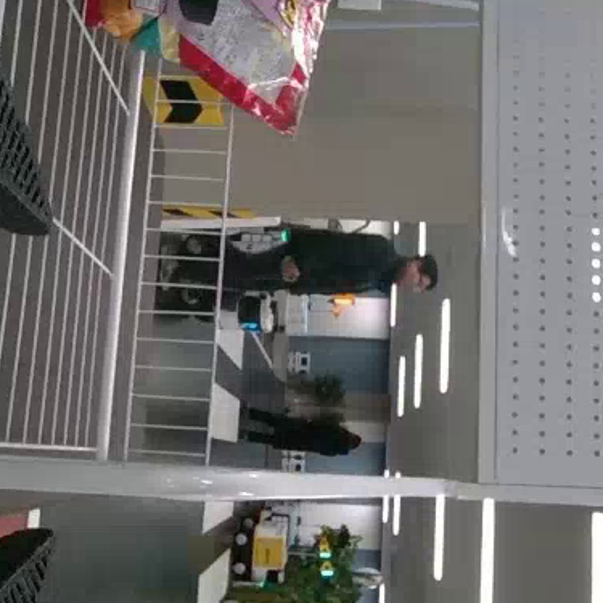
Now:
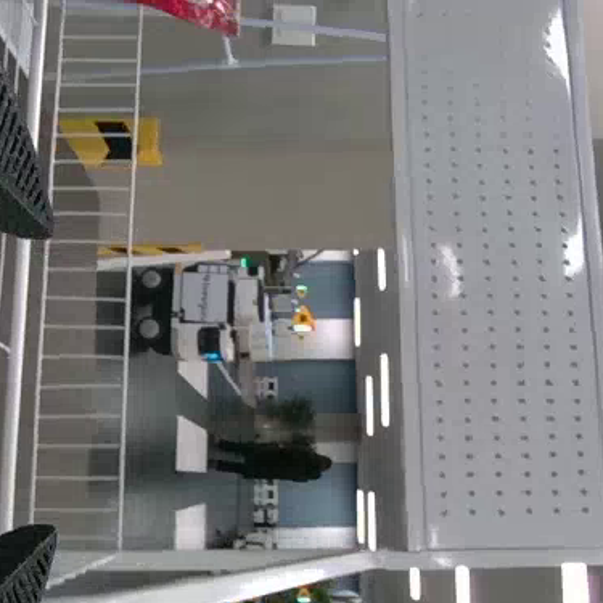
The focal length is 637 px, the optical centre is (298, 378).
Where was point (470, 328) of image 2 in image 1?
[548, 289]
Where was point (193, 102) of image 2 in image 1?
hidden
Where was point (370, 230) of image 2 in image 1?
[423, 205]
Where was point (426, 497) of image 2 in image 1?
[500, 444]
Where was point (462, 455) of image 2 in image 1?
[536, 408]
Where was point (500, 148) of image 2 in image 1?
[587, 118]
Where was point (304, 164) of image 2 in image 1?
[364, 135]
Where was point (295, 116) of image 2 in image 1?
[358, 86]
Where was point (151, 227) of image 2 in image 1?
[206, 193]
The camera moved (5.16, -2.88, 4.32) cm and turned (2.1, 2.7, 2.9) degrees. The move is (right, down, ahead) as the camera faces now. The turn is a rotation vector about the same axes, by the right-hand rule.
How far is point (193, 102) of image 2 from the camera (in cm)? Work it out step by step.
In image 1: hidden, so can't triangulate
Depth ~ 171.6 cm
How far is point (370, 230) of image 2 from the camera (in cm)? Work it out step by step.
In image 1: (423, 205)
Lens distortion: small
Without the rotation = (423, 205) rotated by (-2.1, -2.7, -2.9) degrees = (383, 226)
Shift in x = 383 - 370 = 13 px
Pixels from centre = 383 - 298 = 85 px
Depth = (focal length * move right - pixels from centre * move ahead) / shift = (637 * 5.16 - 85 * 4.32) / 13 = (3286.92 - 367.2) / 13 = 2919.72 / 13 = 224.6 cm
